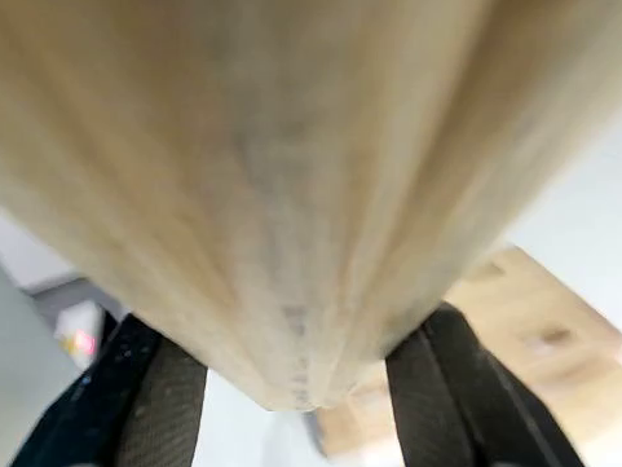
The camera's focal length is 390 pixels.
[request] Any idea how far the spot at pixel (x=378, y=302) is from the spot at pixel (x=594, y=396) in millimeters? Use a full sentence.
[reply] The spot at pixel (x=378, y=302) and the spot at pixel (x=594, y=396) are 295 mm apart.
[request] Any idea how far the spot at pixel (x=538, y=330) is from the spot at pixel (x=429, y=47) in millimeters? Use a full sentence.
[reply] The spot at pixel (x=538, y=330) and the spot at pixel (x=429, y=47) are 325 mm apart.
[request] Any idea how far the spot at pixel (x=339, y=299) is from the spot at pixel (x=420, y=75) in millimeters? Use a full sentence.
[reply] The spot at pixel (x=339, y=299) and the spot at pixel (x=420, y=75) are 33 mm apart.
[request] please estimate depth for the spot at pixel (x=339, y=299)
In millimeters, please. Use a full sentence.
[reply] The depth of the spot at pixel (x=339, y=299) is 60 mm.
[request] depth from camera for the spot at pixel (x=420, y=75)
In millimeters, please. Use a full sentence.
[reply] The distance between the lens and the spot at pixel (x=420, y=75) is 40 mm.
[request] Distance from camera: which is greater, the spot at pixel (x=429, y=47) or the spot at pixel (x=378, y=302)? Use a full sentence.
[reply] Given the spot at pixel (x=429, y=47) and the spot at pixel (x=378, y=302), the farther one from the lens is the spot at pixel (x=378, y=302).
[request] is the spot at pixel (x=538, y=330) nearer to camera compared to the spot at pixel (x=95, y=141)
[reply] no
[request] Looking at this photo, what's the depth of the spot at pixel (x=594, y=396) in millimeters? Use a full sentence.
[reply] The distance from the camera to the spot at pixel (x=594, y=396) is 266 mm.
